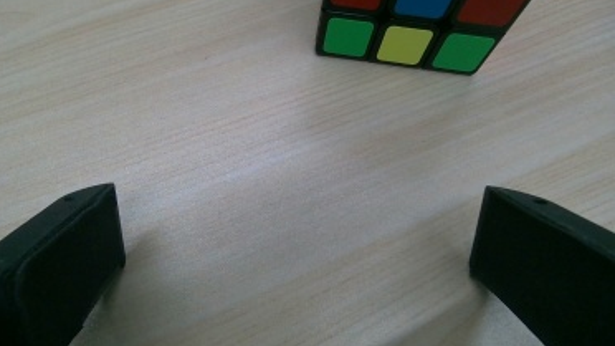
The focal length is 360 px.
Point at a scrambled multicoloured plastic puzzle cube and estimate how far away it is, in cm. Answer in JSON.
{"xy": [429, 25], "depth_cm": 11.0}
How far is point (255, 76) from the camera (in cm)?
12.5
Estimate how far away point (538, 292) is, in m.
0.069
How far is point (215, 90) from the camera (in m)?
0.122
